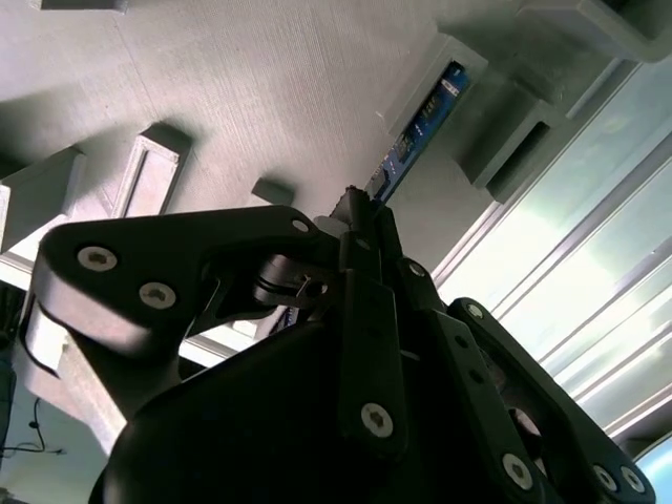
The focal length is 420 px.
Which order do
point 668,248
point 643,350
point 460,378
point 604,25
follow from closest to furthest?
point 460,378 → point 604,25 → point 668,248 → point 643,350

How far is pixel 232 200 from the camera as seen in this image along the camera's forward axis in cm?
18.2

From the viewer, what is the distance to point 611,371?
23.0 cm

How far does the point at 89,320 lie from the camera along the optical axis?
0.069 meters

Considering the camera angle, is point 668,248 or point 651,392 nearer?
point 668,248

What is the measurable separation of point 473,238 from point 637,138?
75 millimetres

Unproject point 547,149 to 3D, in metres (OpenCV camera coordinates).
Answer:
(0.072, -0.033, 0.139)

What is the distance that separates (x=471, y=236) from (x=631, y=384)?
0.142 m

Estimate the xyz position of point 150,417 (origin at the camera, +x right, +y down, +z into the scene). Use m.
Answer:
(-0.026, 0.024, 0.059)

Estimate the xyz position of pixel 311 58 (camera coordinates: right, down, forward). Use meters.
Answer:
(-0.009, -0.069, 0.151)

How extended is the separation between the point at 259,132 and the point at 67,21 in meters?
0.077

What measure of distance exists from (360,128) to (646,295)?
0.543ft

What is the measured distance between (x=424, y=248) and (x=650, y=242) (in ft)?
0.340

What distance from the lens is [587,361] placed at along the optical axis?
0.747 ft

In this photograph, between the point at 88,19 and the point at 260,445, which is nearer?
the point at 260,445

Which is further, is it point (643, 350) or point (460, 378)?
point (643, 350)

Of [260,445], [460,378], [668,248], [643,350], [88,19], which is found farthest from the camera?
[643,350]

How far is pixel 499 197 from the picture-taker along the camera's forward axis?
14.9 cm

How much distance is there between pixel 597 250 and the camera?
0.630ft

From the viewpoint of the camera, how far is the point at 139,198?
173 mm

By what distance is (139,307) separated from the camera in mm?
70

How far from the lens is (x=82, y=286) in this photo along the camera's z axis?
0.224 ft
